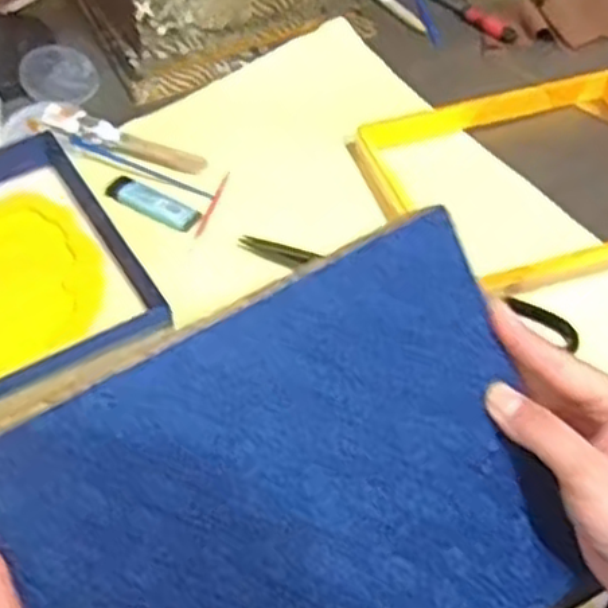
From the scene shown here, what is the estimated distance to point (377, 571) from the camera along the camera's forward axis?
410 mm

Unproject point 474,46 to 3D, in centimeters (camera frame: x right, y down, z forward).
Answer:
(15.2, -22.8, 82.2)

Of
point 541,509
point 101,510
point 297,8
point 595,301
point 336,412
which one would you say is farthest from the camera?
point 297,8

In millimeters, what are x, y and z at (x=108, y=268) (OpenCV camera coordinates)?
(-137, -24, 634)

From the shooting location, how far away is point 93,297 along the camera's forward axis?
0.62 m

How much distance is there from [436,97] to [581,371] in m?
0.42

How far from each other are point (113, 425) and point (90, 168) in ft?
1.29

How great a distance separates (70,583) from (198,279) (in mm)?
335

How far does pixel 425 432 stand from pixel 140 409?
0.14 m

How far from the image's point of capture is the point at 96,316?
613 mm

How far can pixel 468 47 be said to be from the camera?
82.3 cm

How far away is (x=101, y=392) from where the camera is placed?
363mm

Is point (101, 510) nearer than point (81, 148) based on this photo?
Yes

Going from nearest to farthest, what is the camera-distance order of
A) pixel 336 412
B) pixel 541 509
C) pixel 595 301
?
pixel 336 412 → pixel 541 509 → pixel 595 301

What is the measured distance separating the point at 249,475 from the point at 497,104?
0.48 meters

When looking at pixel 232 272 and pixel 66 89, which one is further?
pixel 66 89

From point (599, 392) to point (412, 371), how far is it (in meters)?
0.09

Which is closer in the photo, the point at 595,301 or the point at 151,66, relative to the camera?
the point at 595,301

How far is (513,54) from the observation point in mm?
816

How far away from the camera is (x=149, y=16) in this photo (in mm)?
744

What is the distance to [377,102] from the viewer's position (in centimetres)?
79.4

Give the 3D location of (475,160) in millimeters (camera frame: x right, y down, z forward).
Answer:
(137, -113, 729)

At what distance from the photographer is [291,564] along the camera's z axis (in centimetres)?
39.2
